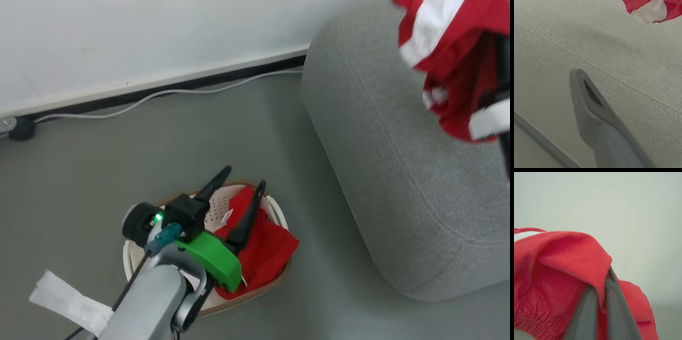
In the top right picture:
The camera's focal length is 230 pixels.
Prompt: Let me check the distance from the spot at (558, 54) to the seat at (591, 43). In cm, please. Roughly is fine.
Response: 6 cm

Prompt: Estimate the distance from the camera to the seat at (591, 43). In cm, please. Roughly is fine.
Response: 43 cm

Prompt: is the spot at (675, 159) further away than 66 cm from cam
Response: no

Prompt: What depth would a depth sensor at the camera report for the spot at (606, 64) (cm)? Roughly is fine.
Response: 41 cm

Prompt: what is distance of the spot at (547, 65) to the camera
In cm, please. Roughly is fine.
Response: 42 cm

